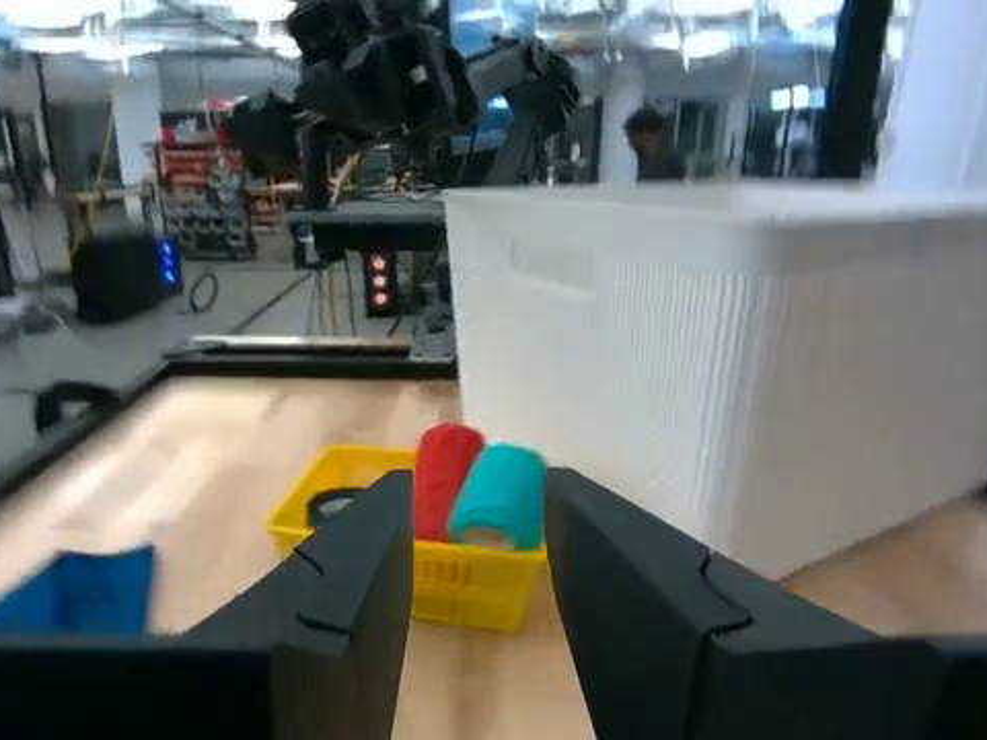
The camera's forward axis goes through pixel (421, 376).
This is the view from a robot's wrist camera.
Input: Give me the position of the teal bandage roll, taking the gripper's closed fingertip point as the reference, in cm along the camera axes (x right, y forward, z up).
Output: (2.7, 22.5, -5.3)
